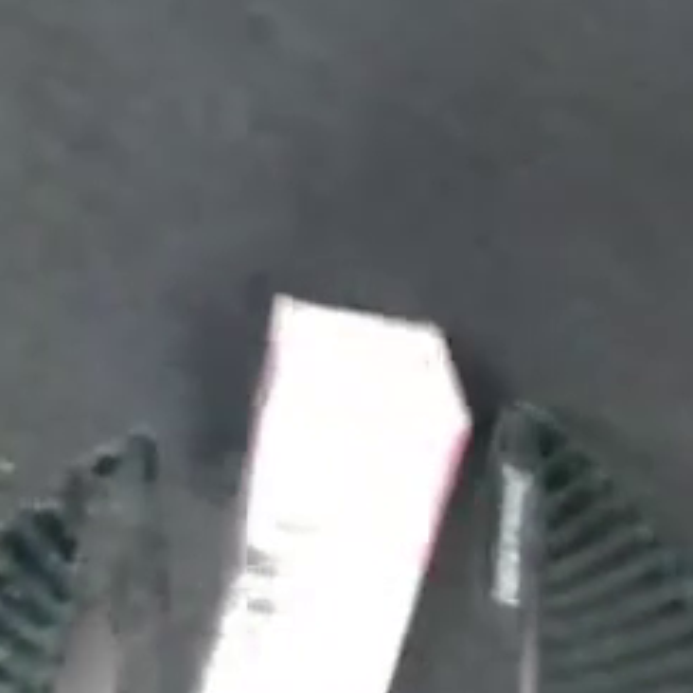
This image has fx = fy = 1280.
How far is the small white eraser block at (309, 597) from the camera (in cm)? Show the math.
True size ≈ 1.7 cm
Edge pixels: (230, 582), (408, 618)
Size in pixels = √((408 - 230)² + (618 - 582)²) = 182 px
Depth = focal length × true size / size in pixels = 1280 × 1.7 / 182 = 12.0 cm
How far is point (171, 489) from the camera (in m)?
0.133
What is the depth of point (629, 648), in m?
0.096
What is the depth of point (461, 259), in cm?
12.0
